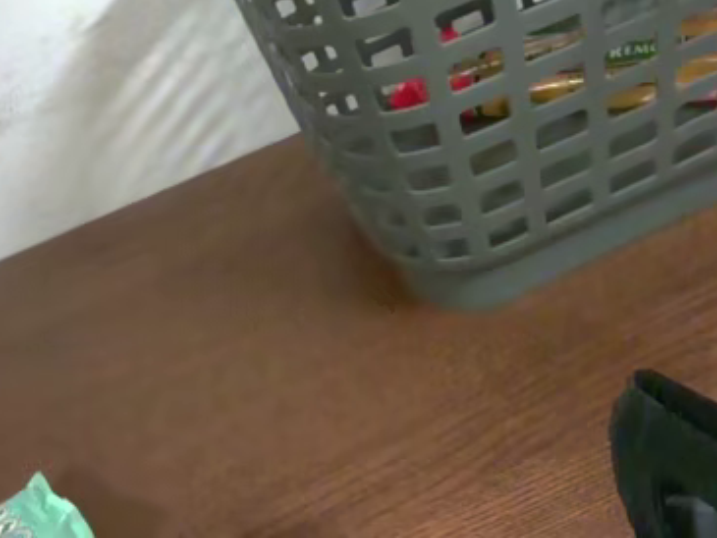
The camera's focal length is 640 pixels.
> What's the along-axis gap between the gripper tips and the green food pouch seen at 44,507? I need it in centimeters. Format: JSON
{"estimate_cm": 13.7}
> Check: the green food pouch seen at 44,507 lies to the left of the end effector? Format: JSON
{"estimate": true}
